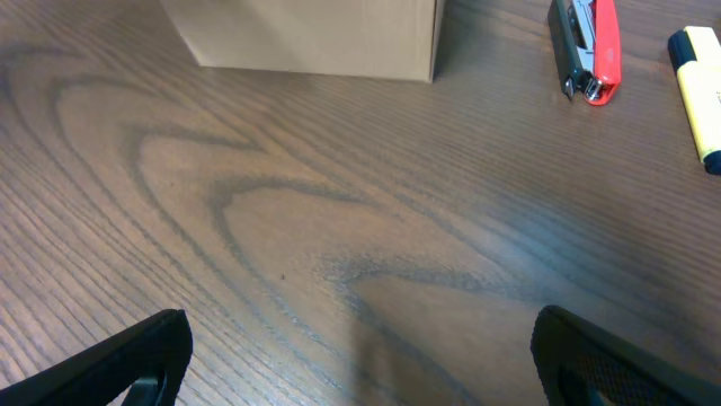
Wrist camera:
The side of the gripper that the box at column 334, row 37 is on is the left.
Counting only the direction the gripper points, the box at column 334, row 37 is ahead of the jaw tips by 197 mm.
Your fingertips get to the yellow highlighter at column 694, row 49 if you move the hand 221 mm to the right, 63 mm up and 190 mm forward.
